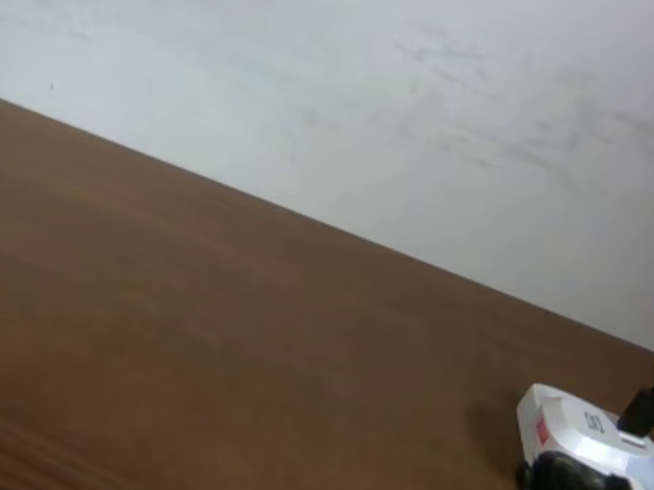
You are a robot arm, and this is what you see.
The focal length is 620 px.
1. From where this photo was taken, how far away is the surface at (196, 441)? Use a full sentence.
In this image, the depth of the surface at (196, 441) is roughly 12.8 inches.
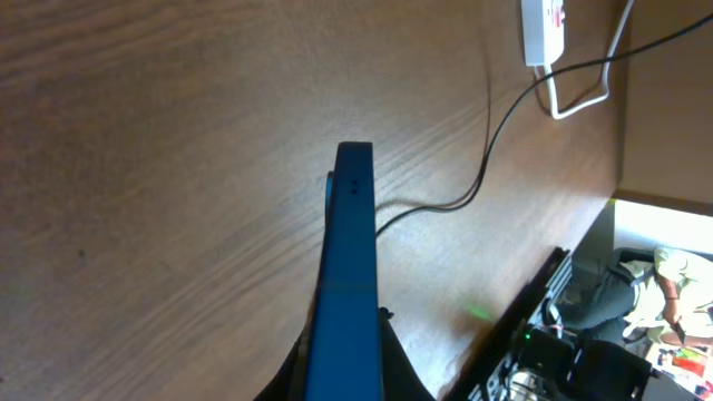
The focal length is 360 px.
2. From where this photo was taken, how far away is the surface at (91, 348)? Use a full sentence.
In this image, the depth of the surface at (91, 348) is roughly 7.8 inches.
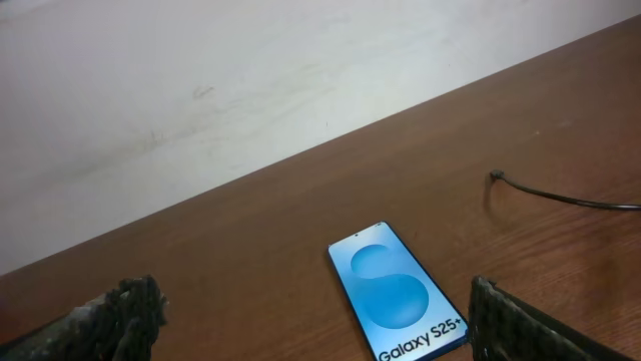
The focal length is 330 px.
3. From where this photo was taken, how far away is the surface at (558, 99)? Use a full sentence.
In this image, the depth of the surface at (558, 99) is roughly 19.3 inches.
